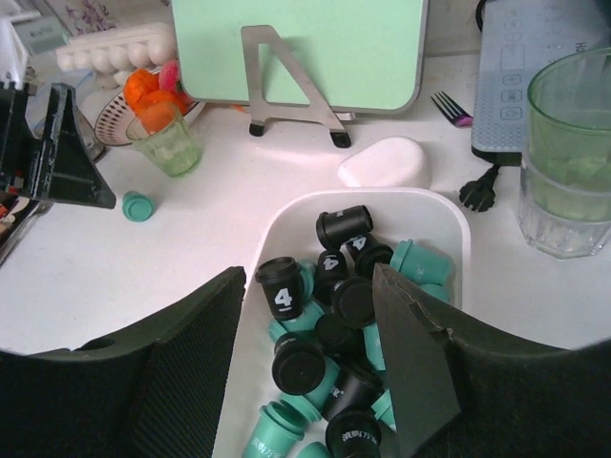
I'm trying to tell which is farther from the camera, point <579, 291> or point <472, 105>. Point <472, 105>, by depth.
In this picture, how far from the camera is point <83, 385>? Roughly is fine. 49 mm, roughly.
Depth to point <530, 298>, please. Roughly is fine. Maybe 284 mm.
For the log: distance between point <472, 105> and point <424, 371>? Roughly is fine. The distance is about 411 mm.
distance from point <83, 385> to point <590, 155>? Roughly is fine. ~253 mm
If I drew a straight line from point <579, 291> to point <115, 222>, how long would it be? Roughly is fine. Close to 509 mm.
